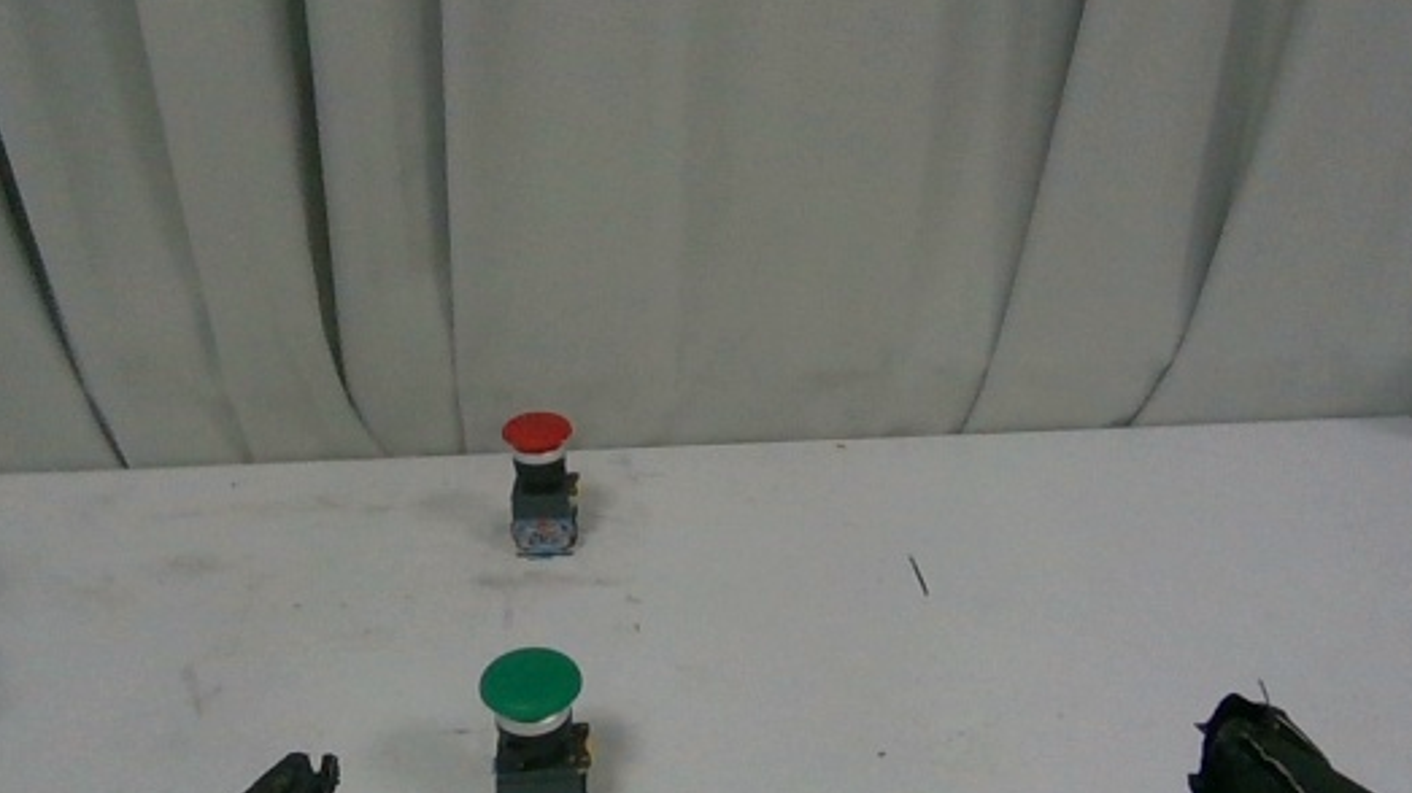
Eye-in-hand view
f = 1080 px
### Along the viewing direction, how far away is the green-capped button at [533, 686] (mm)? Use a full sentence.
The green-capped button at [533, 686] has a depth from the camera of 401 millimetres.

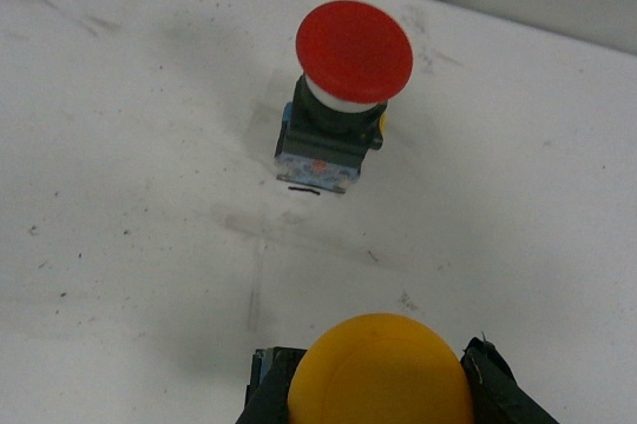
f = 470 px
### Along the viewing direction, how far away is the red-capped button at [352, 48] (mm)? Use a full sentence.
The red-capped button at [352, 48] has a depth from the camera of 150 millimetres.

